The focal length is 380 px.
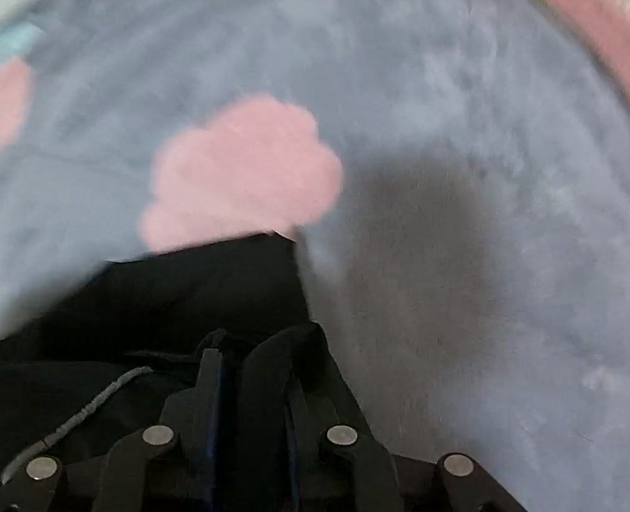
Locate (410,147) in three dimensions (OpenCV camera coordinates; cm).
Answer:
(7.2, -7.9, 26.9)

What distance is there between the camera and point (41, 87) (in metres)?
0.364

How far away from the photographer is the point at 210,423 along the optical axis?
8.0cm

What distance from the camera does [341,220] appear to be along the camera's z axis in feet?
0.856

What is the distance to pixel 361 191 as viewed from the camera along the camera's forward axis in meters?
0.265

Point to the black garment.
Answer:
(124, 323)

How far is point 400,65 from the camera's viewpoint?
0.942 ft

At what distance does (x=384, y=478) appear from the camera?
0.211 ft

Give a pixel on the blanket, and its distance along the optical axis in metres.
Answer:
(497, 223), 0.241 metres

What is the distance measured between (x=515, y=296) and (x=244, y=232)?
0.633 ft

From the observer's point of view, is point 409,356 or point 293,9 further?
point 293,9

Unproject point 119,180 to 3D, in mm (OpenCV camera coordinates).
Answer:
(-175, -71, 311)

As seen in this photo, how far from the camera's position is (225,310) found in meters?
0.240

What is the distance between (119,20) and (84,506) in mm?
488

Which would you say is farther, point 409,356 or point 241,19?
point 241,19

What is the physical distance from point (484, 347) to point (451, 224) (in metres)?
0.083

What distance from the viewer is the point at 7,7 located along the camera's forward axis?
375 millimetres

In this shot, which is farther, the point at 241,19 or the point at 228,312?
the point at 241,19

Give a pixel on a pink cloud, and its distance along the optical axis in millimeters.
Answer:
[242,175], 287 millimeters

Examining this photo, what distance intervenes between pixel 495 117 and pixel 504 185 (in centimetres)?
5.8
